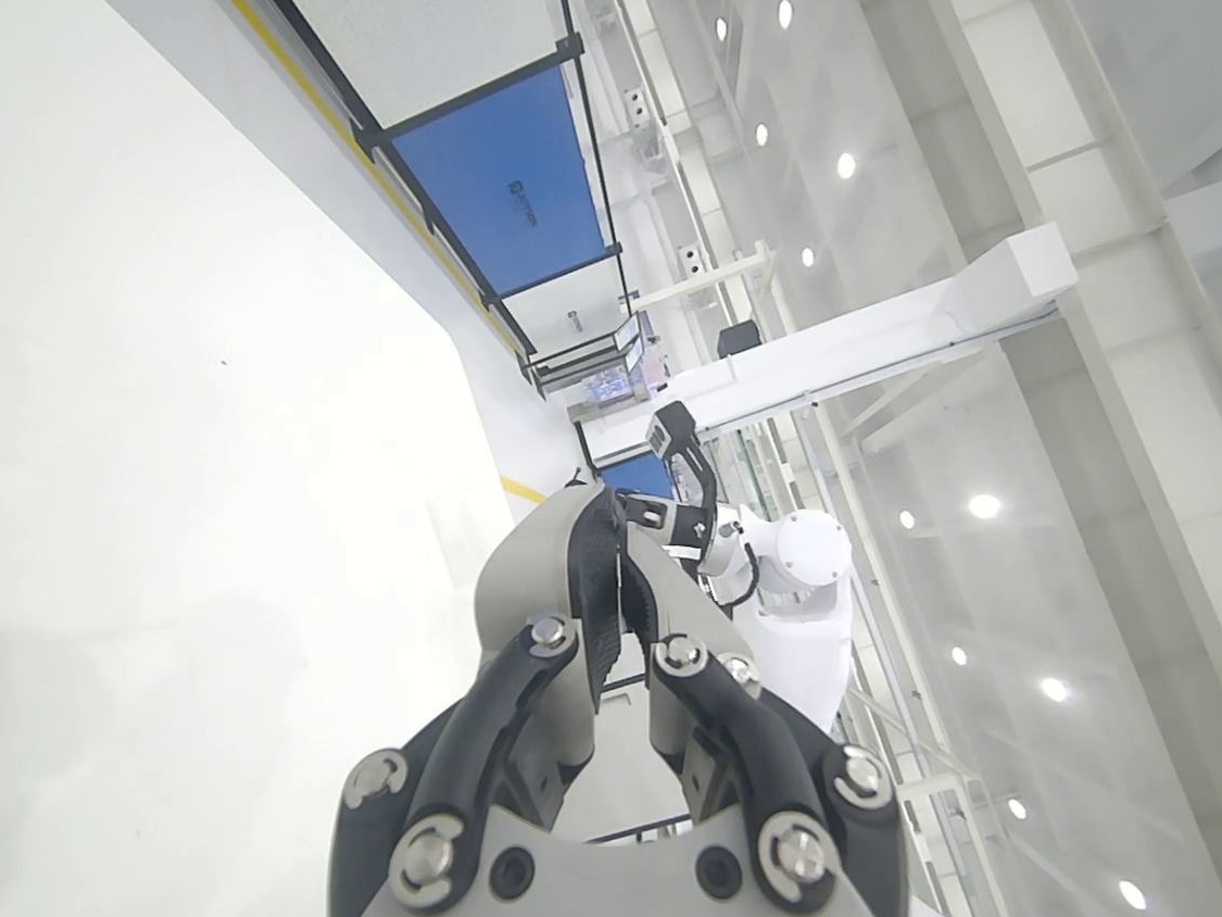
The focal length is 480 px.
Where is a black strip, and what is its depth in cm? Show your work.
Location: (490, 87)
Edge pixels: (375, 145), (581, 42)
Size in pixels = √((581 - 375)² + (145 - 42)²) = 230 px
Real size ≈ 90.4 cm
Distance = focal length · real size / size in pixels = 480 · 90.4 / 230 = 188.7 cm
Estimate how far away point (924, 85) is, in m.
2.933
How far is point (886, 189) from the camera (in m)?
3.317
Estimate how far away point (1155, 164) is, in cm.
211.4
